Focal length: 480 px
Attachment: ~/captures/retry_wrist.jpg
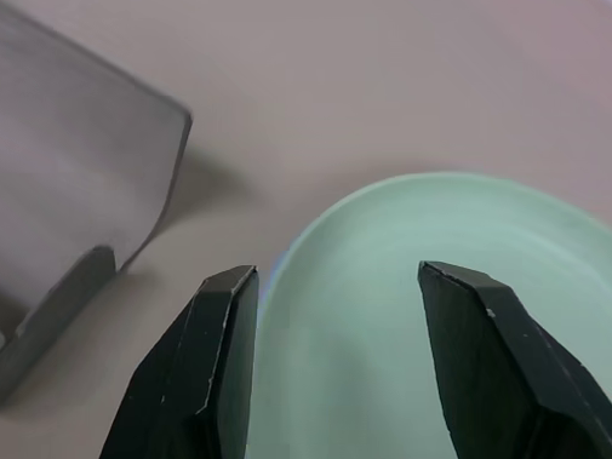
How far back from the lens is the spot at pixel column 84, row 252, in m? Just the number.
0.160
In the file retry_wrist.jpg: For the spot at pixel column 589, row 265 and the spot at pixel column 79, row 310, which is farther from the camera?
spot at pixel column 589, row 265
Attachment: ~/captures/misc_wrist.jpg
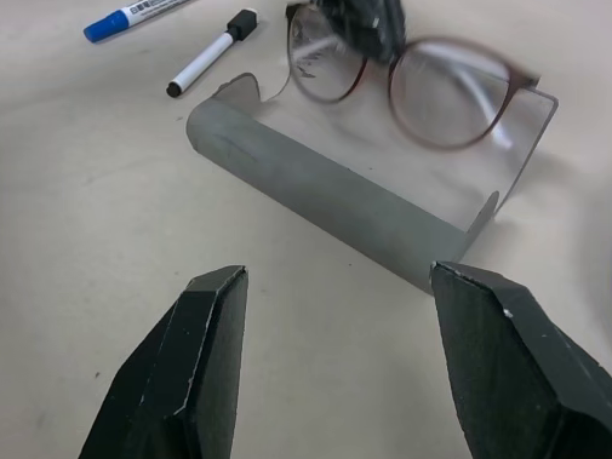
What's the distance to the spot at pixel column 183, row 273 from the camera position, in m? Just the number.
0.206
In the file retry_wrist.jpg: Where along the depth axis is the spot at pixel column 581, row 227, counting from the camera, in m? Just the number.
0.226
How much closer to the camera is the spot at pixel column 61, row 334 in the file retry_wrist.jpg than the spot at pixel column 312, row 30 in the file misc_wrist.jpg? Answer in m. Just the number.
0.101
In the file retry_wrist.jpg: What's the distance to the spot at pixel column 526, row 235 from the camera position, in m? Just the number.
0.225
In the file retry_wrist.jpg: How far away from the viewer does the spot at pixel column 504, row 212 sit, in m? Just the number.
0.224
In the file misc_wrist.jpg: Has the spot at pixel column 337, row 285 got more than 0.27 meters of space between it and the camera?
no
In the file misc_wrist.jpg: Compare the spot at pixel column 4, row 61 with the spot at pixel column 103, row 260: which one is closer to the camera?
spot at pixel column 103, row 260
